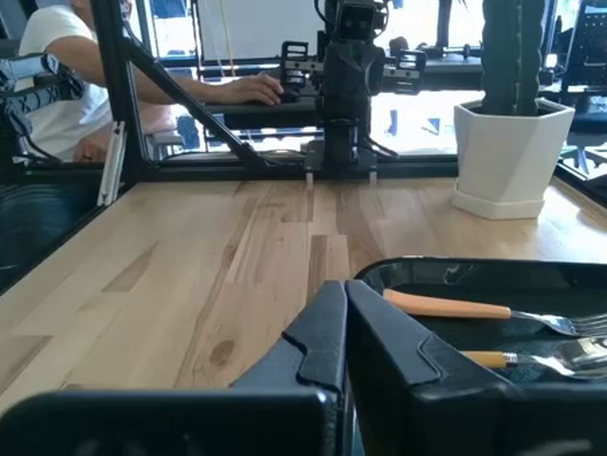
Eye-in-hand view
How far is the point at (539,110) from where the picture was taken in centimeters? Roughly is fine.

57

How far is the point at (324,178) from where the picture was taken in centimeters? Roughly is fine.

76

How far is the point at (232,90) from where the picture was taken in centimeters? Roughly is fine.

109

